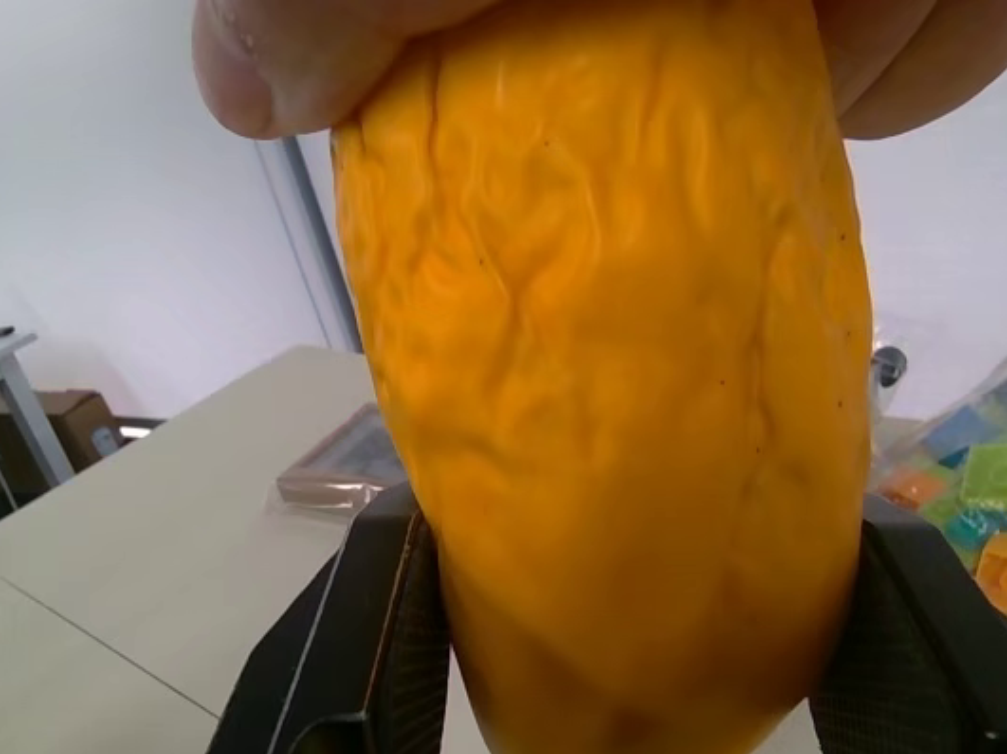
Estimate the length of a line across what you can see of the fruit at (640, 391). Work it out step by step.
True size ≈ 4.4 cm
Opposite edges: (395, 443), (870, 343)
Size in the image = √((870 − 395)² + (443 − 343)²) = 485 px
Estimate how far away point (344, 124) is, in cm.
6.9
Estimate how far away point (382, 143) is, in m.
0.065
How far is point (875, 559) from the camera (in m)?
0.070
